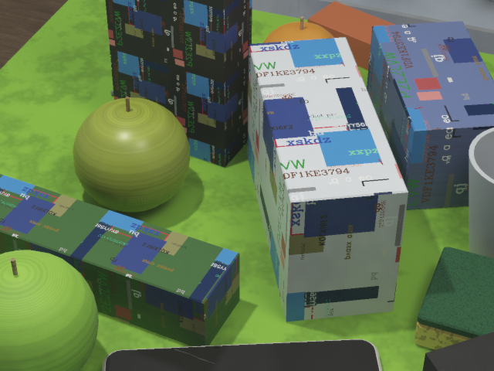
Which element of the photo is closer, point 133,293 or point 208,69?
point 133,293

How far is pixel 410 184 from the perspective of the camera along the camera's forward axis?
28.02 inches

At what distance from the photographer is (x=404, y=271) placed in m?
0.681

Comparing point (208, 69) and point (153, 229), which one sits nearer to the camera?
point (153, 229)

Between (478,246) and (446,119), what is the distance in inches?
3.33

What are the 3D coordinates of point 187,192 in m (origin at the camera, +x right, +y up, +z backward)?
(-0.041, -0.005, -0.741)

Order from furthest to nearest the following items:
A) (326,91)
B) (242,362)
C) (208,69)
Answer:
(208,69), (326,91), (242,362)

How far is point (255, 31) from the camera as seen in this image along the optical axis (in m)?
0.905

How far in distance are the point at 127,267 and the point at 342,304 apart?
0.130m

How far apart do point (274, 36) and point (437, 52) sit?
0.399ft

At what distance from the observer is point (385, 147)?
62.4cm

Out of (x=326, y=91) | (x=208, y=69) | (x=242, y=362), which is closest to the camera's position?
(x=242, y=362)

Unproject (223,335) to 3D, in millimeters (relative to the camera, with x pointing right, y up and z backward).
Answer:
(-14, -89, -638)

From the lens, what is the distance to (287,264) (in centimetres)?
61.8

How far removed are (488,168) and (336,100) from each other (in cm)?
11.0

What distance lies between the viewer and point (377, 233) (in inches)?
24.01

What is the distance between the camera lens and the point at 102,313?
65.1 centimetres

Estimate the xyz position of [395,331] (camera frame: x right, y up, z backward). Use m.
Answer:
(0.089, -0.087, -0.641)

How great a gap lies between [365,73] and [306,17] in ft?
4.365

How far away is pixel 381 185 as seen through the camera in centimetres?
59.7

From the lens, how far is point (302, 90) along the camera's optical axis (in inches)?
26.32

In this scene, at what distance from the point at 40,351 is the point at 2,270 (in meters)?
0.049
